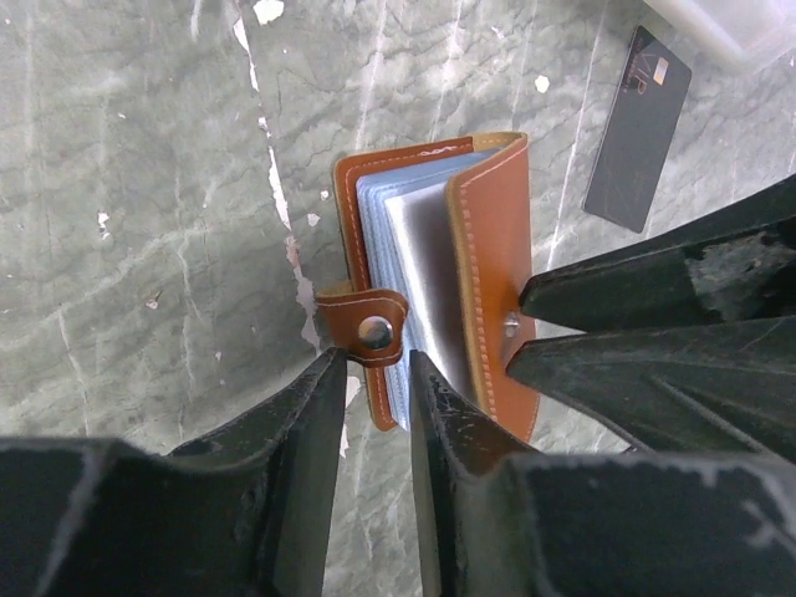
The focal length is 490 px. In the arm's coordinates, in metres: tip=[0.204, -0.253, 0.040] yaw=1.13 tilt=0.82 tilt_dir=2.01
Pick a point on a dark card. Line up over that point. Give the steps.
Dark card: pixel (653, 87)
Spot straight below the gripper: (400, 363)
Offset right in the image: about 0.165 m
Offset up in the image: about 0.094 m
Image right, in the arm's axes = (cos(yaw), sin(yaw)) = (cos(1.13), sin(1.13)) = (0.427, 0.904)
Image up, in the arm's axes = (-sin(yaw), cos(yaw)) = (-0.904, 0.427)
Move = offset right * image right + offset up * image up = 0.165 * (0.427, 0.904) + 0.094 * (-0.904, 0.427) = (-0.015, 0.189) m
Target = tip + move = (0.204, -0.253) + (-0.015, 0.189) = (0.189, -0.064) m
Length of the move = sqrt((-0.015)^2 + 0.189^2) = 0.190 m
Already lined up (within 0.02 m)? 0.190 >= 0.02, so no
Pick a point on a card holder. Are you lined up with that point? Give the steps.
Card holder: pixel (488, 202)
Spot straight below the gripper: (400, 363)
Offset right in the image: about 0.016 m
Offset up in the image: about 0.048 m
Image right, in the arm's axes = (cos(yaw), sin(yaw)) = (cos(1.13), sin(1.13)) = (0.427, 0.904)
Image up, in the arm's axes = (-sin(yaw), cos(yaw)) = (-0.904, 0.427)
Move = offset right * image right + offset up * image up = 0.016 * (0.427, 0.904) + 0.048 * (-0.904, 0.427) = (-0.037, 0.035) m
Target = tip + move = (0.204, -0.253) + (-0.037, 0.035) = (0.167, -0.218) m
Length of the move = sqrt((-0.037)^2 + 0.035^2) = 0.051 m
Lined up (within 0.02 m)? 0.051 >= 0.02, so no
